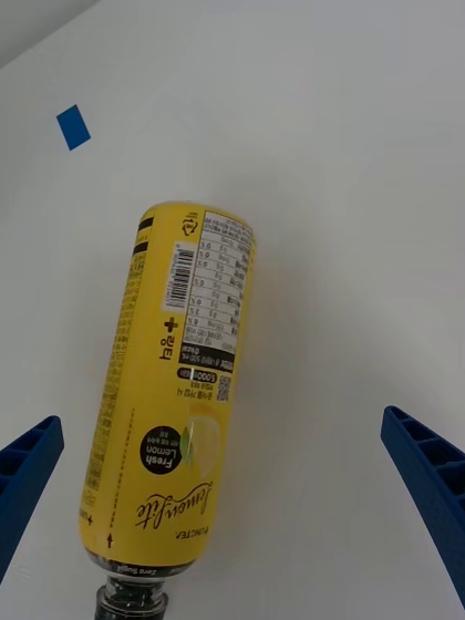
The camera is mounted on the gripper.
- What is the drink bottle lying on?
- A plain white surface
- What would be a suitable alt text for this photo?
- A yellow Lemon Lite bottle lying on a white surface between two blue gripper fingers.
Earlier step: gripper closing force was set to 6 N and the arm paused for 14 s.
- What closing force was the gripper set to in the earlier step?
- 6 N
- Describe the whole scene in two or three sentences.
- A yellow lemon drink bottle with a dark cap lies on a plain white surface, its label upside down in the view. A small blue rectangle is on the surface beyond it. Dark blue gripper fingers show at the left and right edges.
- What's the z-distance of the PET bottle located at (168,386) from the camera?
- 190 mm
